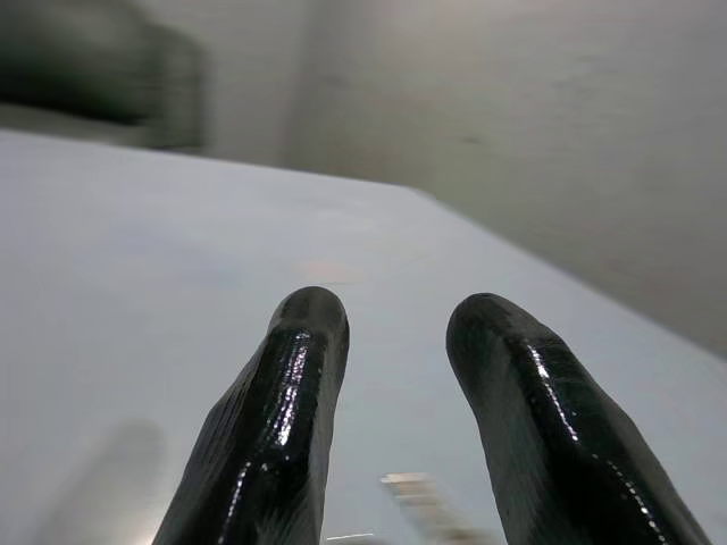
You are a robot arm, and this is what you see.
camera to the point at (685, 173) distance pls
791 millimetres.

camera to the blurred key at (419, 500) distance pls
181 millimetres.

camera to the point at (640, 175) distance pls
816 millimetres.

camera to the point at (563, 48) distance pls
892 millimetres.

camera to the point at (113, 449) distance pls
166 millimetres.

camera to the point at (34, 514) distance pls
138 millimetres.

